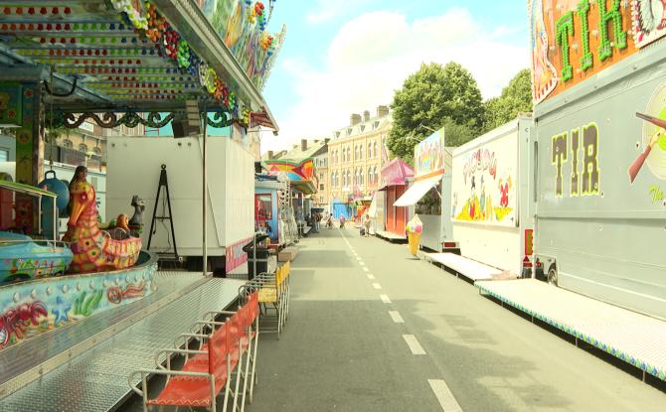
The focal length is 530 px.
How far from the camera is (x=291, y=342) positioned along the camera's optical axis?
7027 mm

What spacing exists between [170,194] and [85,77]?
2.31 metres

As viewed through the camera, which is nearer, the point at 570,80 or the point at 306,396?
the point at 306,396

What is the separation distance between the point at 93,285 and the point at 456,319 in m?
5.48

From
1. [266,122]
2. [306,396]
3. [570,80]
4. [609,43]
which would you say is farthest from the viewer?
[266,122]

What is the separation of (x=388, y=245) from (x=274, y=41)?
1930cm

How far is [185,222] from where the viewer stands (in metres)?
9.09

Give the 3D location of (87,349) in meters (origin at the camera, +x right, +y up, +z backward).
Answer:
(-1.98, -1.17, -4.31)

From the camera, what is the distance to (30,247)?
4.53m

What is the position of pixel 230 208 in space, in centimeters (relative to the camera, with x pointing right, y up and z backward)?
(-183, -5, -949)

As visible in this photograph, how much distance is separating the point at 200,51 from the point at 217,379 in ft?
11.3

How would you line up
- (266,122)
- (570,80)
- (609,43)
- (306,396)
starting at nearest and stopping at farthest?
(306,396) < (609,43) < (570,80) < (266,122)

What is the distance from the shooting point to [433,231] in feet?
69.3

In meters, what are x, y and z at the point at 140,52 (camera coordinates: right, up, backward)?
(-2.22, 1.78, -6.14)

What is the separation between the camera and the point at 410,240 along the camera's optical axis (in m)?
19.6

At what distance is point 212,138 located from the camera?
923 centimetres

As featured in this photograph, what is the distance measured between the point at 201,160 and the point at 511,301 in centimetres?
557

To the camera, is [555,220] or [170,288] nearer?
[170,288]

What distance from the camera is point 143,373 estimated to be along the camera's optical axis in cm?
351

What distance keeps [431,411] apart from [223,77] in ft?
15.2

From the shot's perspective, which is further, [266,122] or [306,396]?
[266,122]

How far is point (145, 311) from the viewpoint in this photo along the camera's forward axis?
18.8 feet

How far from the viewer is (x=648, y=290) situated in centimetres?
600
